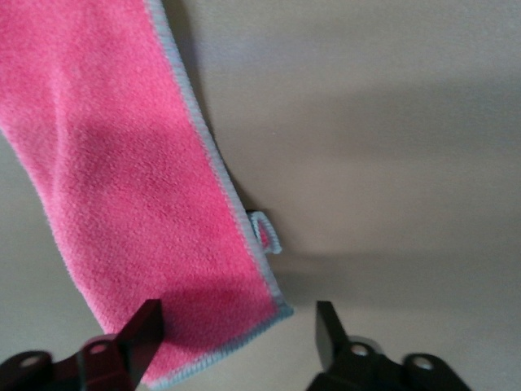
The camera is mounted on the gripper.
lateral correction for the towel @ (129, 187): Left.
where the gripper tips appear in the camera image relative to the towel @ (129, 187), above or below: Below.
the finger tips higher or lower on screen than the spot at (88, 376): Higher.
